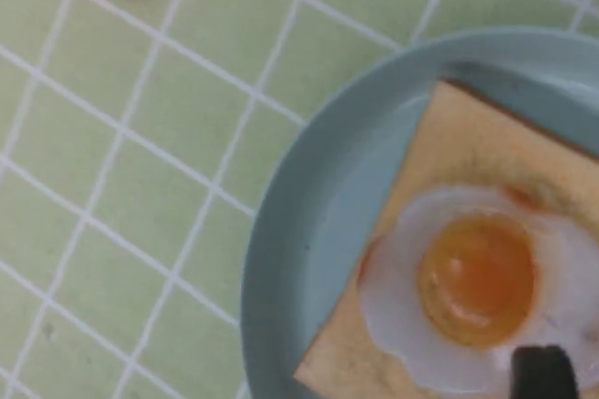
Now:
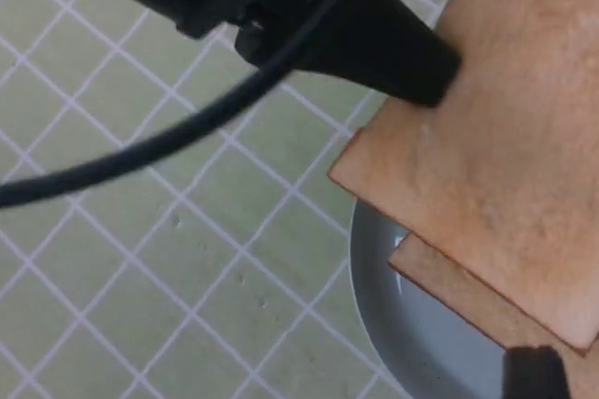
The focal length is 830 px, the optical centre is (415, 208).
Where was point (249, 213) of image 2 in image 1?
[129, 312]
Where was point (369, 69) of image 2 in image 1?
moved
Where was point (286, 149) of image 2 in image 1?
[153, 223]
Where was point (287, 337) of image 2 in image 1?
out of view
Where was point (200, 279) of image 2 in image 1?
out of view
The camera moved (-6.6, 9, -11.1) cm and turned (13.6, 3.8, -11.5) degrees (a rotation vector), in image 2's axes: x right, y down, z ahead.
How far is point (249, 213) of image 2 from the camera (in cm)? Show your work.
Same point in image 1: (129, 312)
Lens distortion: small
Without the rotation = (129, 312) rotated by (-13.6, -3.8, 11.5) degrees = (12, 455)
Disparity in y = 455 - 213 = 242 px
Pixels from centre = 455 - 208 = 247 px
Depth = (focal length * move down - pixels from centre * move ahead) / disparity = (830 * 9 - 247 * (-11.1)) / 242 = (7470 - (-2741.7)) / 242 = 10211.7 / 242 = 42.2 cm
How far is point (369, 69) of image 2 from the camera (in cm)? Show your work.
Same point in image 1: it moved, so can't triangulate
Depth ~ 29.3 cm
